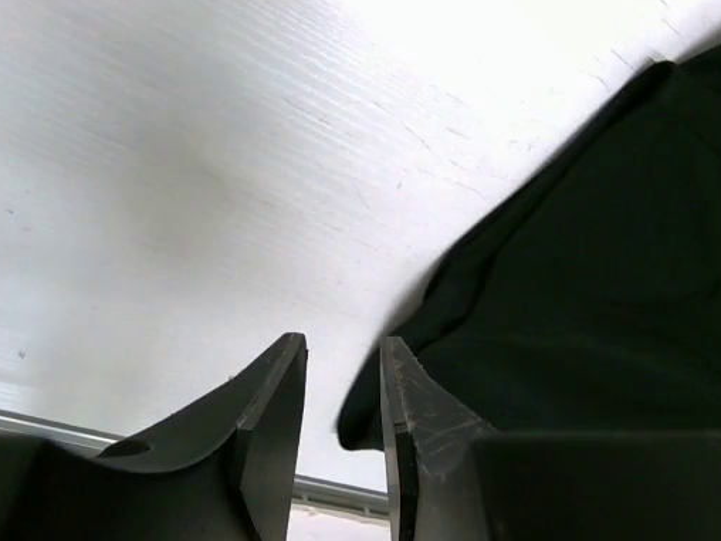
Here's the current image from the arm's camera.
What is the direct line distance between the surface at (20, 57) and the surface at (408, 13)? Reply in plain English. The distance is about 13.3 cm.
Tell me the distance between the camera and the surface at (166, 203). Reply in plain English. Its depth is about 22.9 cm.
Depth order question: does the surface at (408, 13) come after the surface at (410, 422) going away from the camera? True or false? True
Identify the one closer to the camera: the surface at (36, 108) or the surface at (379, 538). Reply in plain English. The surface at (36, 108), by the look of it.
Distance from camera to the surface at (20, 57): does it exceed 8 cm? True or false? True
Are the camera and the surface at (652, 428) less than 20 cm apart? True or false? False
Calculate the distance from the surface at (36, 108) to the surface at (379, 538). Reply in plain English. 37.4 cm or so.
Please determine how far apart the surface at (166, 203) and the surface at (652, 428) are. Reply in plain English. The distance is about 31.6 cm.
